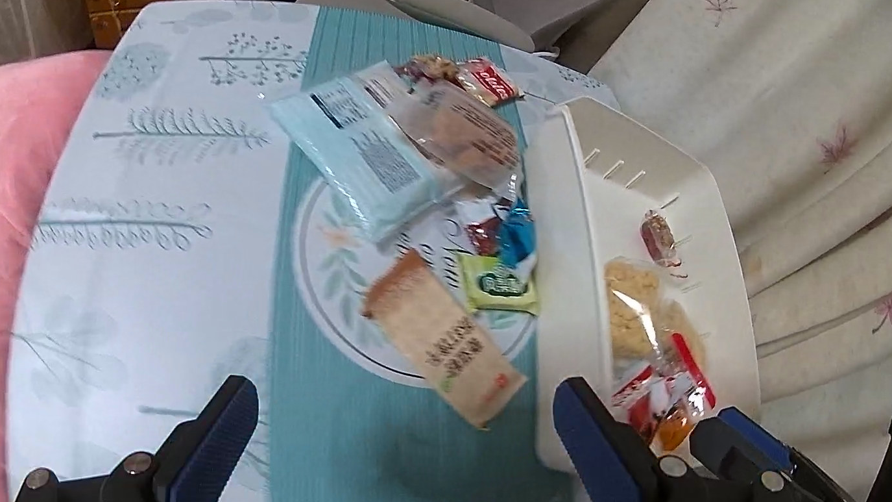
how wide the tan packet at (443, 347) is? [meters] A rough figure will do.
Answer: 0.05
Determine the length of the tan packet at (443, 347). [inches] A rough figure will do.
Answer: 5
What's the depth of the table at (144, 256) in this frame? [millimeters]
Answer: 234
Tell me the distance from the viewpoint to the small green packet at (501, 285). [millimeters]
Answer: 286
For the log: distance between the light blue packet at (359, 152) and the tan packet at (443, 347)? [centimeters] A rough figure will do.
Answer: 15
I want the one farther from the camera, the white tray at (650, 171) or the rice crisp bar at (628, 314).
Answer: white tray
